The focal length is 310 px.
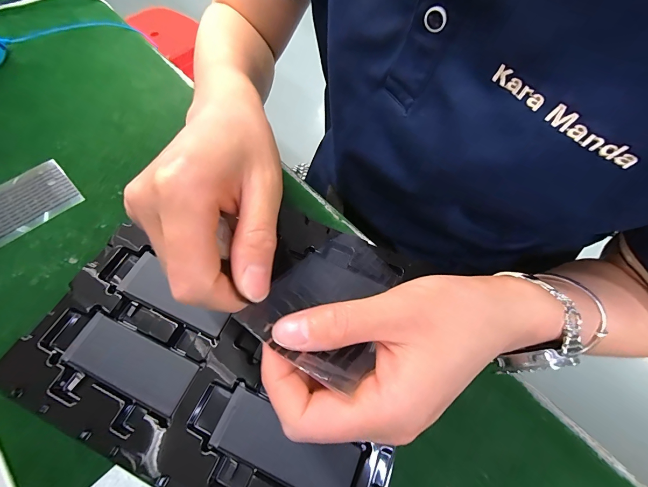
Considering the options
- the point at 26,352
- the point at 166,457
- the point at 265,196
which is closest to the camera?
the point at 265,196

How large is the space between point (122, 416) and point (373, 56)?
0.293 meters

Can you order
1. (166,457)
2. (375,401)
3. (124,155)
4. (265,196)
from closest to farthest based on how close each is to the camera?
(375,401) < (265,196) < (166,457) < (124,155)

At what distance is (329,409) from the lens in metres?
0.126

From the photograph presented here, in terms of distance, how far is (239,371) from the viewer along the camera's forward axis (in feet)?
0.739

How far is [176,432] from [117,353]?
0.077 metres

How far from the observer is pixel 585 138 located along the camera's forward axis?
14.1cm

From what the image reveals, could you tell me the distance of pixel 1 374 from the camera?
217mm

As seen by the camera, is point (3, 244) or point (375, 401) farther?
point (3, 244)

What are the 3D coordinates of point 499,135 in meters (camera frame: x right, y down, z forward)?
(0.095, -0.058, 0.167)

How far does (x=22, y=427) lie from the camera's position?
20.7 cm

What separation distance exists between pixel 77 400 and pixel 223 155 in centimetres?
20.4

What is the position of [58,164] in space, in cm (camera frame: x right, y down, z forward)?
(-27.0, -8.0, 31.4)

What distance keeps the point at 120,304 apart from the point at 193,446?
0.122 m

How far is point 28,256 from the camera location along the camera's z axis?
26.7cm

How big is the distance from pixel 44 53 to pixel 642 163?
0.609 m

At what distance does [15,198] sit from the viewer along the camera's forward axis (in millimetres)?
293

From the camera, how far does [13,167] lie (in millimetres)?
317

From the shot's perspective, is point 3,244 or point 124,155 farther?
point 124,155

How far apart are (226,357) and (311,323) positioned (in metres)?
0.121

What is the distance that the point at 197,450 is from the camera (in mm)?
202

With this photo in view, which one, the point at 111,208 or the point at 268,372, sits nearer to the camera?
the point at 268,372

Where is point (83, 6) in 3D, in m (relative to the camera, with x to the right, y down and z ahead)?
(-0.352, -0.347, 0.452)
